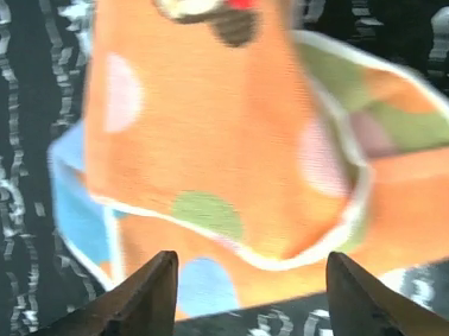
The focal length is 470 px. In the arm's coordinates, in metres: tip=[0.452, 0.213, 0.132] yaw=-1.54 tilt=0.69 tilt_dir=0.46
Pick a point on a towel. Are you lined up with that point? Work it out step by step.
Towel: pixel (247, 144)
Going straight down, the gripper lands at: (305, 206)
Error right in the image ~ -0.026 m
Error up in the image ~ 0.028 m
Image right, in the arm's axes = (cos(yaw), sin(yaw)) = (cos(-1.54), sin(-1.54)) = (0.031, -1.000)
Image up, in the arm's axes = (-sin(yaw), cos(yaw)) = (1.000, 0.031)
Move = error right * image right + error up * image up = -0.026 * (0.031, -1.000) + 0.028 * (1.000, 0.031) = (0.027, 0.027) m
Target = tip + move = (0.452, 0.213) + (0.027, 0.027) = (0.479, 0.240) m
Distance to move = sqrt(0.027**2 + 0.027**2) = 0.038 m
Lined up (within 0.02 m)? 0.038 >= 0.02, so no
